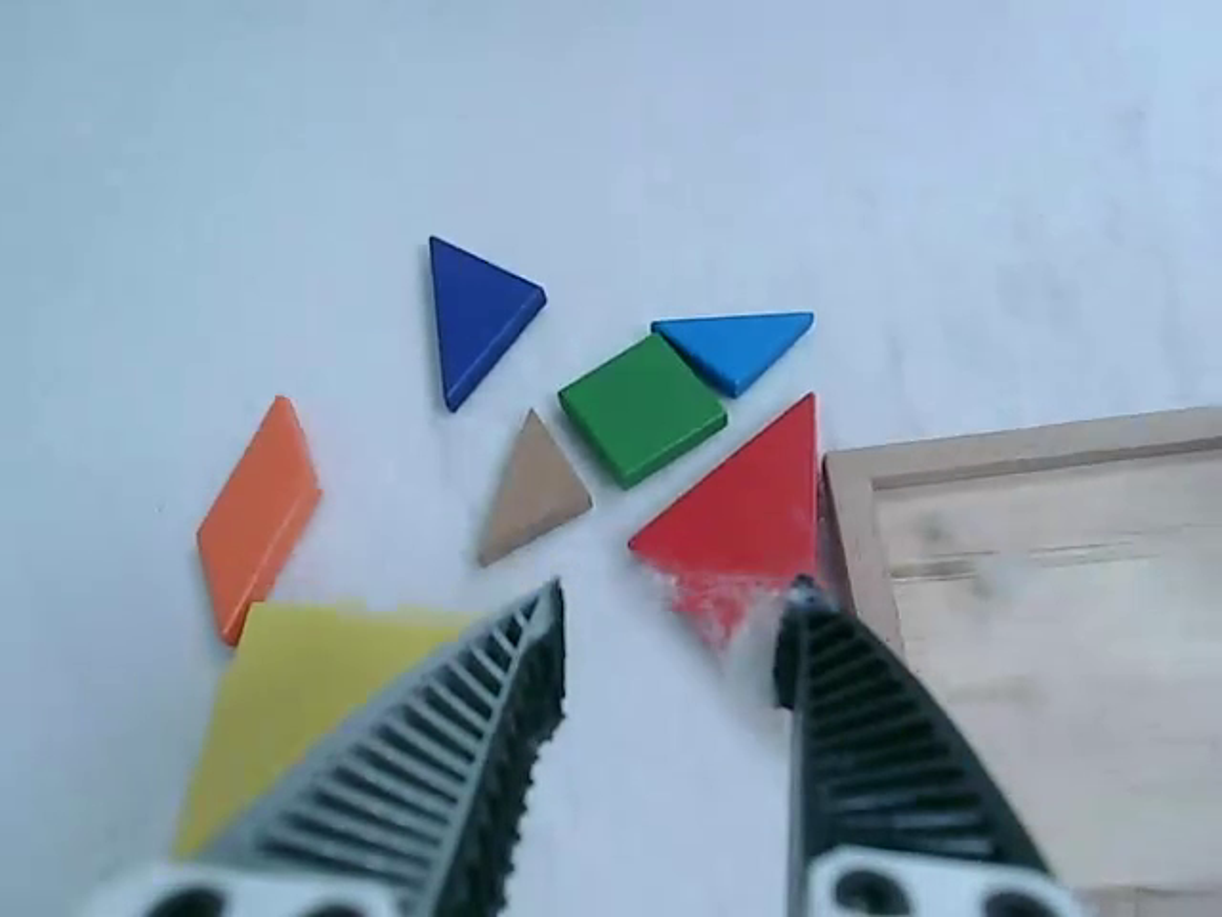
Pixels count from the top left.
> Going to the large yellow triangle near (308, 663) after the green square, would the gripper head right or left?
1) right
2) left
2
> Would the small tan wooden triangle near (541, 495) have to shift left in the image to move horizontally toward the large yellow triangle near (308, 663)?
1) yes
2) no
1
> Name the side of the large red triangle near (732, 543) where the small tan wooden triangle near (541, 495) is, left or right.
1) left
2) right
1
